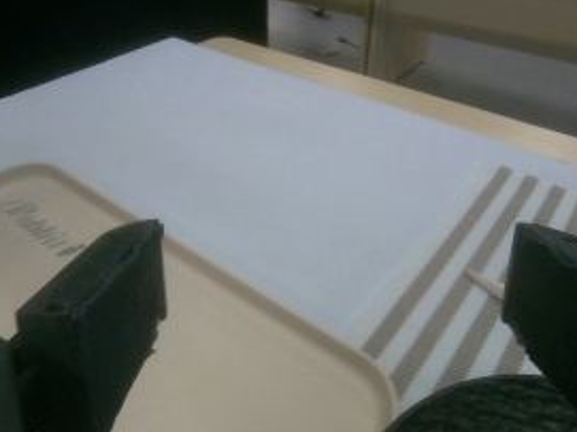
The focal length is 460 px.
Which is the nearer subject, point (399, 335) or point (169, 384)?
point (169, 384)

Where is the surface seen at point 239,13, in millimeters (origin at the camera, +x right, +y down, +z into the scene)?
(-149, -618, 1407)

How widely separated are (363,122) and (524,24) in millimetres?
1230

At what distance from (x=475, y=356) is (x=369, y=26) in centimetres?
169.4

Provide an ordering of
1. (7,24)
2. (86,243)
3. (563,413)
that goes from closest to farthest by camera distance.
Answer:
1. (563,413)
2. (86,243)
3. (7,24)

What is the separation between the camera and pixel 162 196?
393 mm

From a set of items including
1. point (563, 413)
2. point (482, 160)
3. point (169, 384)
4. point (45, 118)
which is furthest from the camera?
point (45, 118)

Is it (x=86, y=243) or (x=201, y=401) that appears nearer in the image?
(x=201, y=401)

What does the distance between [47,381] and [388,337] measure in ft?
0.798

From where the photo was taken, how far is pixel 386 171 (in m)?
0.422

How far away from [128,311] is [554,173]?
435 mm

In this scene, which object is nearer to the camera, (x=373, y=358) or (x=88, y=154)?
(x=373, y=358)

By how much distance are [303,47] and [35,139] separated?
7.050 feet

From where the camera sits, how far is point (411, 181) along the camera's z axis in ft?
1.339

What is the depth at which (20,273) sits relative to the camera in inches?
12.60

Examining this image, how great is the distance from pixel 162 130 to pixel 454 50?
2423 millimetres

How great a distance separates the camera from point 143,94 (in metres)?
0.538

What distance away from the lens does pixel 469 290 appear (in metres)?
0.311

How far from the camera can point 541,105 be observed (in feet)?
6.641

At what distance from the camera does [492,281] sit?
0.317m

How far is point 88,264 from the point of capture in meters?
0.076

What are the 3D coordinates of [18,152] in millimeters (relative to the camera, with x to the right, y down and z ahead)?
(-260, -62, 444)

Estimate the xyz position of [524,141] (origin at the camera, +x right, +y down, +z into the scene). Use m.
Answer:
(0.243, -0.077, 0.472)
